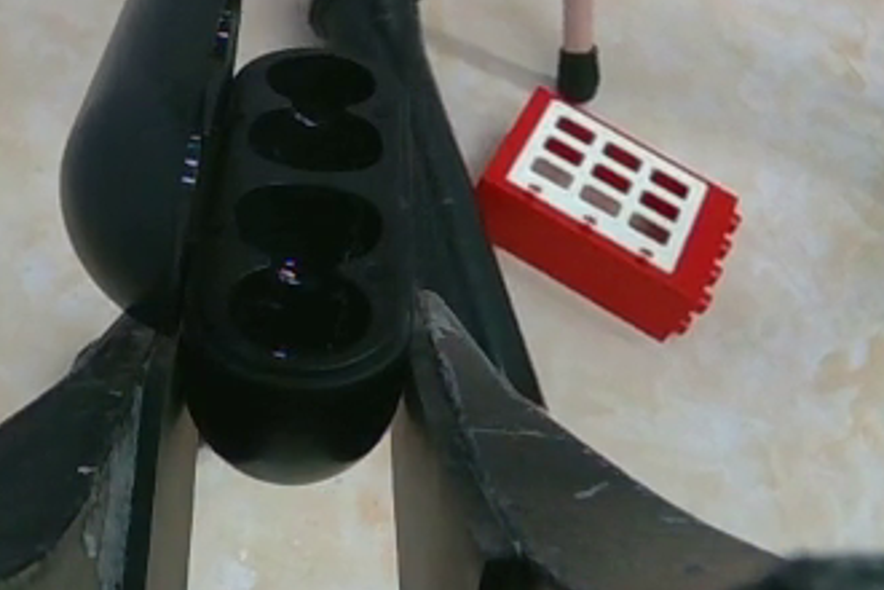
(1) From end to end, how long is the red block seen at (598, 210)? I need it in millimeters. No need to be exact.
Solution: 99
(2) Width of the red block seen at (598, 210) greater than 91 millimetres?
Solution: No.
